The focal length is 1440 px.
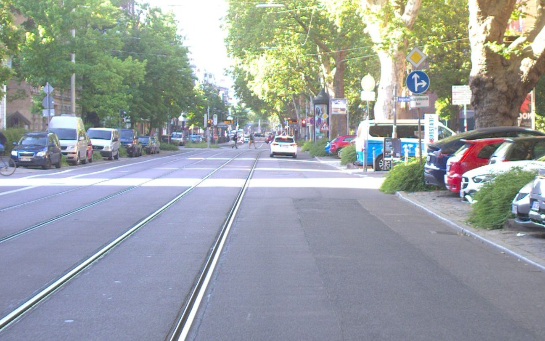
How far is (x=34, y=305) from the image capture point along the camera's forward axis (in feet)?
42.8

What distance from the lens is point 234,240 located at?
20911mm

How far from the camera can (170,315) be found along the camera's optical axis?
12.2m

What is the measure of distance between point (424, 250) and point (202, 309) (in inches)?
288

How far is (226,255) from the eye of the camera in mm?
18499

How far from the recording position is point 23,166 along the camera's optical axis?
5169cm

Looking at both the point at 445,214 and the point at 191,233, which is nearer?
the point at 191,233

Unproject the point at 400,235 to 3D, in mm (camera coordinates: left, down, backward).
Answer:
(-1992, 1010, -22475)

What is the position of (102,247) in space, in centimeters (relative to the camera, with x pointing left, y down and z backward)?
(227, 101, -1923)

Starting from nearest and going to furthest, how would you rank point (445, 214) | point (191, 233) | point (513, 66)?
point (191, 233), point (445, 214), point (513, 66)

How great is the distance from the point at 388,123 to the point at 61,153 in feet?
47.8

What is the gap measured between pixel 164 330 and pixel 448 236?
1197 centimetres

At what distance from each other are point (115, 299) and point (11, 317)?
1.50 meters

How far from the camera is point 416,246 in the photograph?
2041 centimetres

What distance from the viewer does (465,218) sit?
86.9ft

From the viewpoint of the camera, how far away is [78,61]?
67720mm

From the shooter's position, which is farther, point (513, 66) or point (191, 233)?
point (513, 66)

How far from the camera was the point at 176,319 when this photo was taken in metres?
11.8

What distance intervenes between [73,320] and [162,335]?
3.62 feet

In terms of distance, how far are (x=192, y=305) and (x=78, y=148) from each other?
58053 mm

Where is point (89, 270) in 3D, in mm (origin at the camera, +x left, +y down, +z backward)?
(2035, 1107, -16065)

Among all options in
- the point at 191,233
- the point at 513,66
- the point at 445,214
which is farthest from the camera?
the point at 513,66
